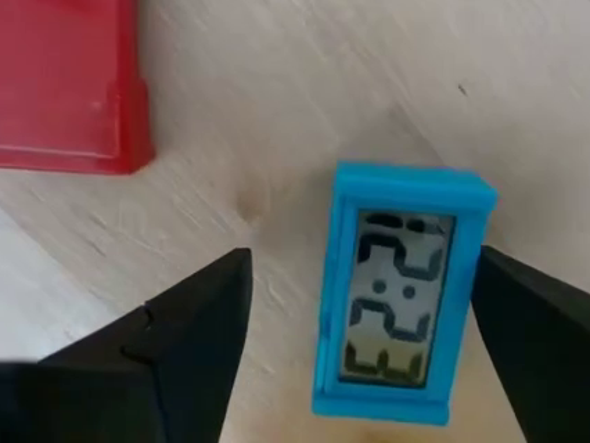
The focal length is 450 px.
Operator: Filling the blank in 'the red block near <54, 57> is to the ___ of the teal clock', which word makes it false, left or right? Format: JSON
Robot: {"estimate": "right"}
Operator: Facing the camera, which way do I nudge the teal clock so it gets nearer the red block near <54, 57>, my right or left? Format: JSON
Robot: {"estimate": "right"}
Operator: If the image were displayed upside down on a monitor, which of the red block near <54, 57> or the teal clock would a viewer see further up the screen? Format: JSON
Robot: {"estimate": "the teal clock"}
